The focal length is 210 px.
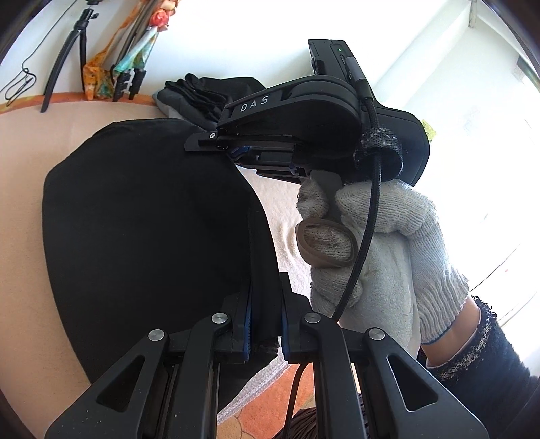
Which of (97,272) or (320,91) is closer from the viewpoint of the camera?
(320,91)

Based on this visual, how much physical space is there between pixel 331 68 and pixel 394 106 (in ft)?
4.135

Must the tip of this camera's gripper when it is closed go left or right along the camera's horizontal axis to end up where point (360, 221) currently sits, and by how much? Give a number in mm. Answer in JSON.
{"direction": "right", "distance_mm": 45}

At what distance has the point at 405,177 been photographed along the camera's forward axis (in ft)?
0.284

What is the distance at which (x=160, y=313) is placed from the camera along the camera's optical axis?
0.119 meters

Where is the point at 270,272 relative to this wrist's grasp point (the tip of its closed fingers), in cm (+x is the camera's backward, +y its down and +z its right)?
(3.1, -1.1, 0.2)

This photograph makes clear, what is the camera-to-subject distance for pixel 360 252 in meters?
0.086

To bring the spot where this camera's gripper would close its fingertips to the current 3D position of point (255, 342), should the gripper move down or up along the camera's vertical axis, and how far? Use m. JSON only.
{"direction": "down", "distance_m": 0.020}

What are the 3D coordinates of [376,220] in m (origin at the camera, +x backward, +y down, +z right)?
(-0.088, -0.002, 0.052)

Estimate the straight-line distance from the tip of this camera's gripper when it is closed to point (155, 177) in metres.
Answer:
0.127

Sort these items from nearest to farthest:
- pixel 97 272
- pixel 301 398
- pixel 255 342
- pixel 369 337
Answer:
pixel 369 337 → pixel 255 342 → pixel 97 272 → pixel 301 398

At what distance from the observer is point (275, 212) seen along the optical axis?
34.3 cm

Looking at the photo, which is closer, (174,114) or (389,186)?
(389,186)

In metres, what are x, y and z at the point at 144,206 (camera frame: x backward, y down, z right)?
(-0.149, -0.014, -0.100)

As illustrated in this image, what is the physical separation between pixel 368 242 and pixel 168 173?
162mm

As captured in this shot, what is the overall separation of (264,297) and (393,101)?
129.0 cm

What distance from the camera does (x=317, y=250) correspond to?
101mm

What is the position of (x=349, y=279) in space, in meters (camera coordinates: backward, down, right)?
(-0.090, 0.027, 0.039)

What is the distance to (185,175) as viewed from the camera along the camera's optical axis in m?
0.161

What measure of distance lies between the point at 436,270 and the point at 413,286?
0.016m

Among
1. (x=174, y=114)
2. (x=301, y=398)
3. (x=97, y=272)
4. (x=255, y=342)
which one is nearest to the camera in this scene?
(x=255, y=342)

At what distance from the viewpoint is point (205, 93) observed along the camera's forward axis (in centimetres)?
30.7

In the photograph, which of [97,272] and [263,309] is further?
[97,272]

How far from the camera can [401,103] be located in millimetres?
940

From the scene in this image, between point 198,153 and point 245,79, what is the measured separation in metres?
0.401

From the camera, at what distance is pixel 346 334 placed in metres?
0.068
